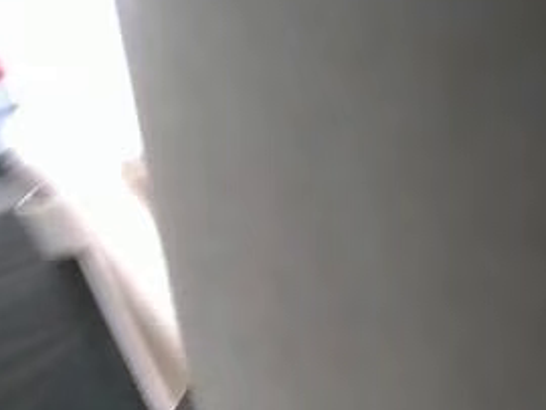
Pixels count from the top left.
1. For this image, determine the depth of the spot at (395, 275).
Around 0.045m.
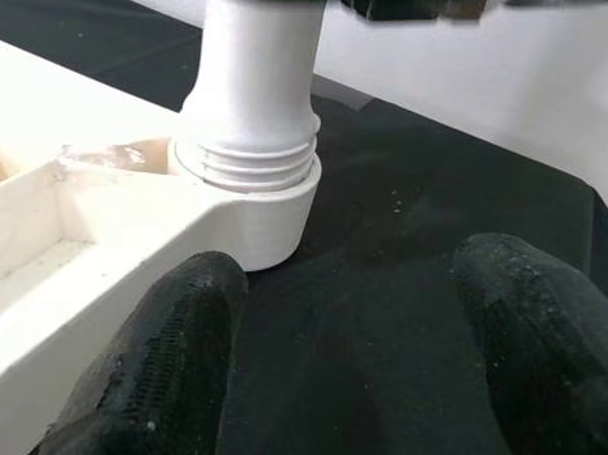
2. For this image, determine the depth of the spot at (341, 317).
Around 0.228m.
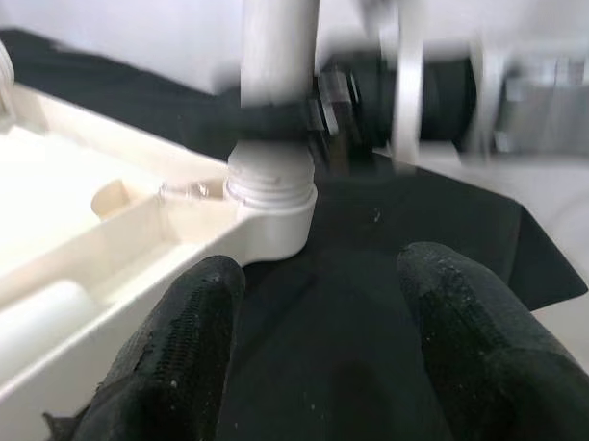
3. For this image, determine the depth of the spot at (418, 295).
Around 0.087m.
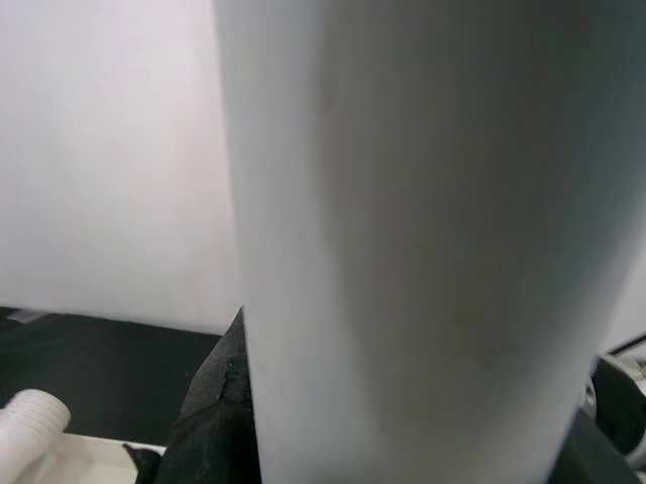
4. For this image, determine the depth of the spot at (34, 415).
Around 0.370m.
